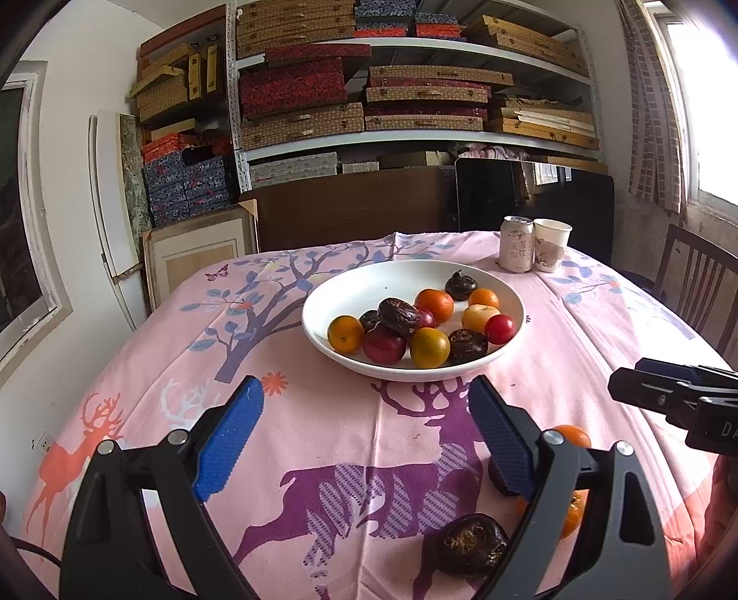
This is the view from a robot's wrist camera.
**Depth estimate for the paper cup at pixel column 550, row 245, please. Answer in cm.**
around 40.4cm

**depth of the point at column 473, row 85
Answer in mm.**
around 929mm

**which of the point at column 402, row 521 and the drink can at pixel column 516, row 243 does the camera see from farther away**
the drink can at pixel column 516, row 243

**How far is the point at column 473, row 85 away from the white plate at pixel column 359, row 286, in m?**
around 1.196m

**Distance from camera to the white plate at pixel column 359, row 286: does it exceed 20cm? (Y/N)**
Y

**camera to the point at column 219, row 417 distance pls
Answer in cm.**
around 8.0cm

